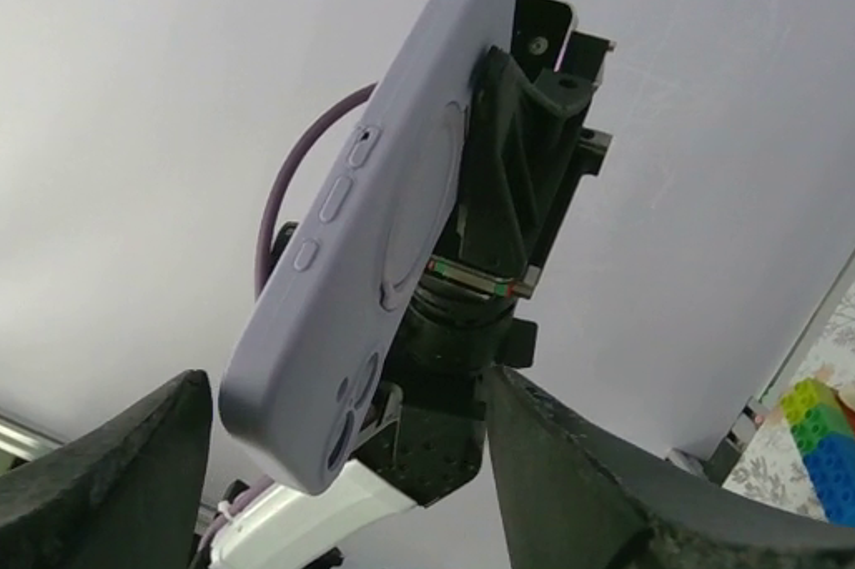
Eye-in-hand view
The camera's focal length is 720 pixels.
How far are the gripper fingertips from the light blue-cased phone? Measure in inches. The straight-line distance between the gripper tips and the light blue-cased phone is 0.5 inches.
